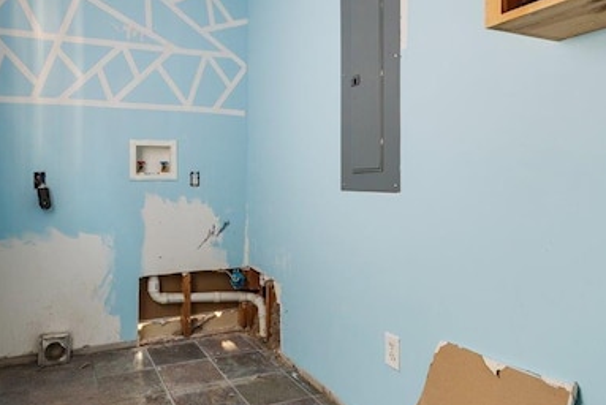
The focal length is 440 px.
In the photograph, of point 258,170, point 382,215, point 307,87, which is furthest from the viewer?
point 258,170

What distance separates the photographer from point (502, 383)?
1354 mm

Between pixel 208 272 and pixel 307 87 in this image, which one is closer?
pixel 307 87

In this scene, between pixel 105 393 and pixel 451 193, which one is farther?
pixel 105 393

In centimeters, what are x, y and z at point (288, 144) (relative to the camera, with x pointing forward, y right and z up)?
(250, -10, 33)

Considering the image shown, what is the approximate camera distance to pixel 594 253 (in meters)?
1.17

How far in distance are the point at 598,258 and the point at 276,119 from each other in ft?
5.99

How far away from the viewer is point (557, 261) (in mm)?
1240

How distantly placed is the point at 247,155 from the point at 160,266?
94 centimetres

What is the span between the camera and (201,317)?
2.92 meters

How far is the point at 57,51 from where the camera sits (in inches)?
93.2

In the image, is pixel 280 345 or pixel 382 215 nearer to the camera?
pixel 382 215

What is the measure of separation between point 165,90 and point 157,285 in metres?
1.26

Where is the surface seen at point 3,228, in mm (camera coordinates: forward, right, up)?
(2297, -1703, -149)

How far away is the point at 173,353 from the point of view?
102 inches

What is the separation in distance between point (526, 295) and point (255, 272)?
1855mm

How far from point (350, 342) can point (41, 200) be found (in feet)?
6.01

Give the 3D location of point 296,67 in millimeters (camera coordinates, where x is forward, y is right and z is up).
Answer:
(2401, -49, 751)

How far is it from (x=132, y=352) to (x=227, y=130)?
5.03ft

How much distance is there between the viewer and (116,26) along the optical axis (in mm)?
2528

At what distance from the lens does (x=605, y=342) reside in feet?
3.80

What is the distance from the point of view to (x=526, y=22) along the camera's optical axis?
1063mm

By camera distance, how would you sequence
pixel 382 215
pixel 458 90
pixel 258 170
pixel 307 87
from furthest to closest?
pixel 258 170, pixel 307 87, pixel 382 215, pixel 458 90
